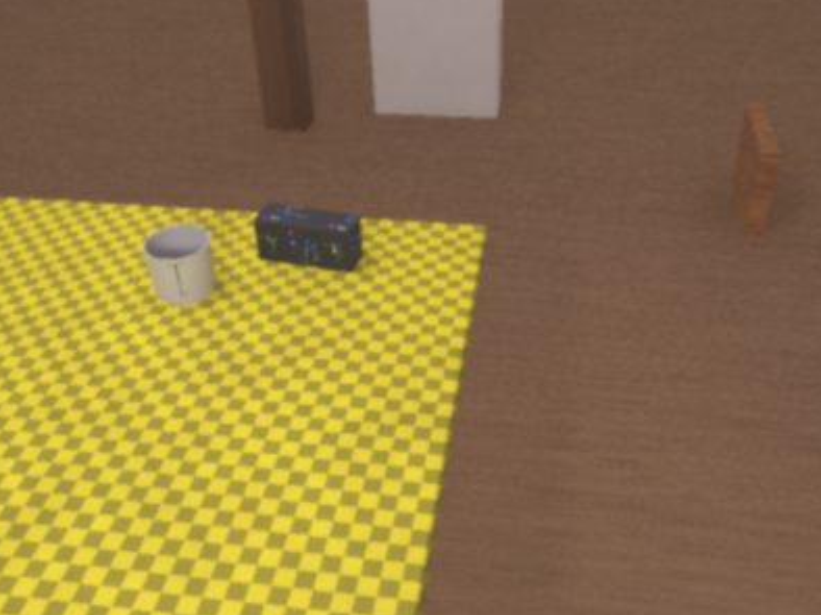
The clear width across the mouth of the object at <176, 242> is 2.6 inches.
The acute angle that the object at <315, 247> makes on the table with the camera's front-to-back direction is 71°.
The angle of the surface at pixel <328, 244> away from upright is 0°.
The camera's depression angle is 38°.
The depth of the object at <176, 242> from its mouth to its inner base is 2.1 inches.
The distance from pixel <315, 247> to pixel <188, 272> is 5.6 inches.
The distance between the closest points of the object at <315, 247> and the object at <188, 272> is 2.1 inches.
